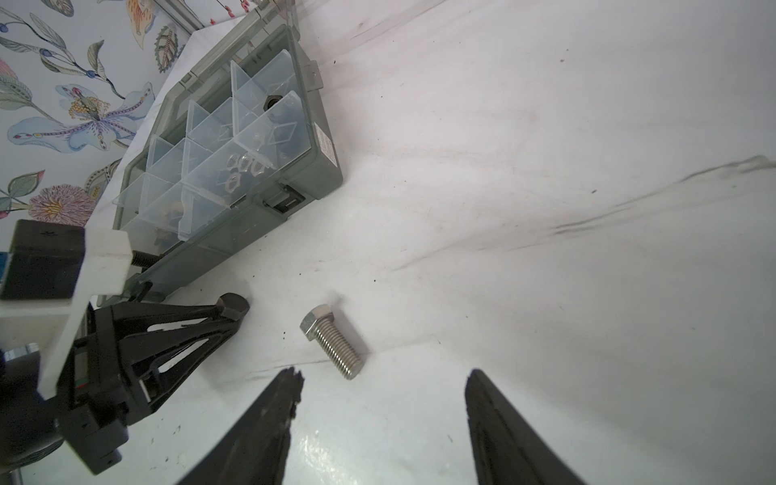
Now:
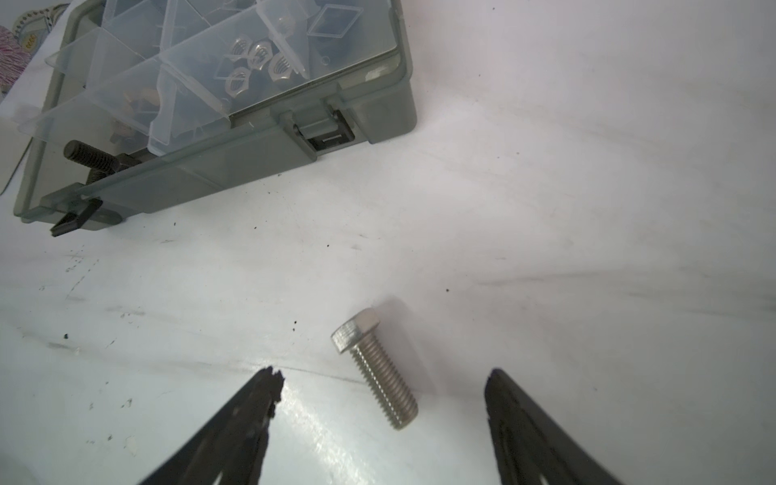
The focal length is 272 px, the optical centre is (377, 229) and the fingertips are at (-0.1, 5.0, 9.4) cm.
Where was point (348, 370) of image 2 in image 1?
[320, 355]
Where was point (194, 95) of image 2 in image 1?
[205, 199]
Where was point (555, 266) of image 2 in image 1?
[434, 245]
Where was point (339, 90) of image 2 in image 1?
[283, 173]
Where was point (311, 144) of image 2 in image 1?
[277, 210]
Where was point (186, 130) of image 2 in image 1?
[203, 223]
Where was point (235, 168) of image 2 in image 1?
[235, 239]
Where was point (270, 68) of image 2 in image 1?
[252, 169]
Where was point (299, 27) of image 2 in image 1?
[265, 140]
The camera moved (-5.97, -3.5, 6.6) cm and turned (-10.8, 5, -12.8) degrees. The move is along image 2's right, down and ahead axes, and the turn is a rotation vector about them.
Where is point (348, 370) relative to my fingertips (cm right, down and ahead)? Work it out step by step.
In image 1: (320, 355)
Lens distortion: small
Without the rotation = (320, 355) rotated by (10.8, -5, 12.8) degrees = (279, 282)
Disparity in y = 282 - 370 = -88 px
Pixels from centre = 282 - 229 = 53 px
Depth = (focal length * move down - pixels from centre * move ahead) / disparity = (272 * (-3.5) - 53 * 6.6) / (-88) = (-952 - 349.8) / (-88) = -1301.8 / (-88) = 14.8 cm
Right of the camera: about -1.6 cm
Down from the camera: about 7.2 cm
Offset = (right, down, depth) - fingertips = (-1.6, 7.2, 14.8) - (-0.1, 5.0, 9.4) = (-1.5, 2.2, 5.4) cm
If I closed now, would that point be between the fingertips? no
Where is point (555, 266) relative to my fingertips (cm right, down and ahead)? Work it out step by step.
In image 1: (434, 245)
Lens distortion: small
Without the rotation = (434, 245) rotated by (10.8, -5, 12.8) degrees = (411, 204)
Disparity in x = 411 - 555 = -144 px
Pixels from centre = 411 - 377 = 34 px
Depth = (focal length * move right - pixels from centre * move ahead) / disparity = (272 * (-5.97) - 34 * 6.6) / (-144) = (-1623.84 - 224.4) / (-144) = -1848.24 / (-144) = 12.8 cm
Right of the camera = (x - centre x) * depth / focal length = (555 - 377) * 12.8 / 272 = 8.4 cm
Down from the camera = (y - centre y) * depth / focal length = (266 - 229) * 12.8 / 272 = 1.7 cm
Offset = (right, down, depth) - fingertips = (8.4, 1.7, 12.8) - (-0.1, 5.0, 9.4) = (8.5, -3.3, 3.4) cm
If I closed now, would that point be between the fingertips? no
